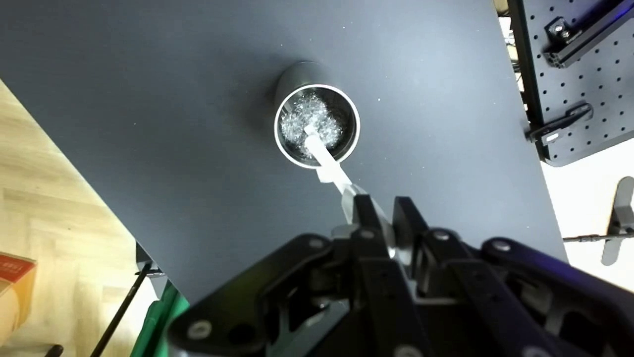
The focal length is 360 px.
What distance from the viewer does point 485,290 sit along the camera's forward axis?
0.09 meters

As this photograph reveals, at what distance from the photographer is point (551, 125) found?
60.7cm

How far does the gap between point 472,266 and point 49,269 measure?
1808mm

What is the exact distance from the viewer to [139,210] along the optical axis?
2.056ft

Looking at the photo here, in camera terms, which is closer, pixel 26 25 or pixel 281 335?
pixel 281 335

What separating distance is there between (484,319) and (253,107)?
0.53 metres

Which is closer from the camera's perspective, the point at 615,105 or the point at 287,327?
the point at 287,327

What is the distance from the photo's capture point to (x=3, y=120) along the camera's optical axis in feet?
4.07

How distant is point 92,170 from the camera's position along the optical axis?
1.947 feet

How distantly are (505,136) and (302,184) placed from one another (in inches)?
14.11

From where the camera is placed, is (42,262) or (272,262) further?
(42,262)

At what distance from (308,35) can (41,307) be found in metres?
1.70

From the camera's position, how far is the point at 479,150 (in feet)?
2.07

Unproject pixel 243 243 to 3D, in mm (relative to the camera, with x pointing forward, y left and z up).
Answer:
(665, 137, -115)

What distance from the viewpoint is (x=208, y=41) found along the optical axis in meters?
0.53

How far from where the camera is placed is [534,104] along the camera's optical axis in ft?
2.02

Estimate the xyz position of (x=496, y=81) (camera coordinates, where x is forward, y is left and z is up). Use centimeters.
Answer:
(58.7, -28.7, 15.9)
